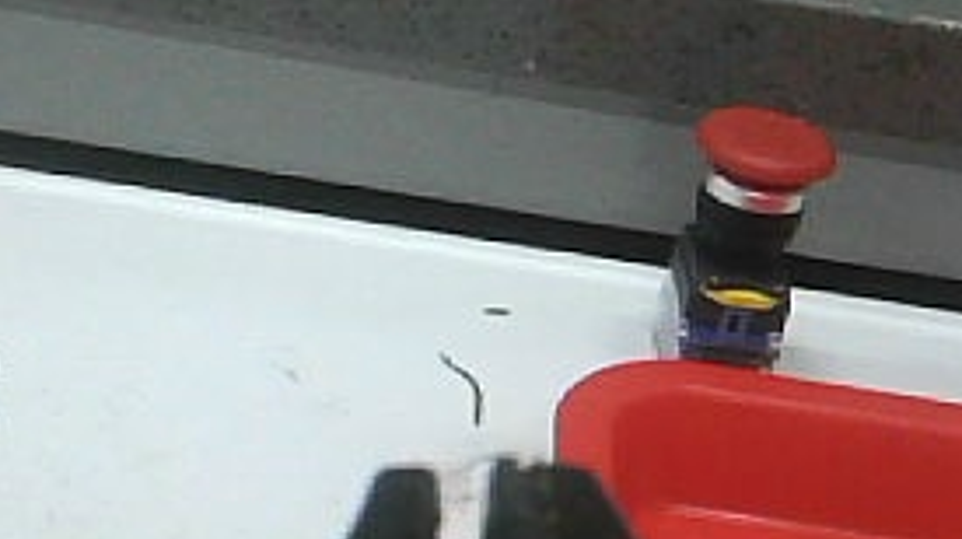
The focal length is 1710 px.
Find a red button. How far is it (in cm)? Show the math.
Position in the image: (764, 152)
Opposite edges: (696, 137), (834, 160)
Size in the image = sqrt((834 - 696)**2 + (160 - 137)**2) = 140 px
True size ~ 3.7 cm
Depth = focal length * true size / size in the image = 1710 * 3.7 / 140 = 45.2 cm
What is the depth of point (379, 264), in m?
0.53
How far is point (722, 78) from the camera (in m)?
0.53
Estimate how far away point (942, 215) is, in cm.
55.3
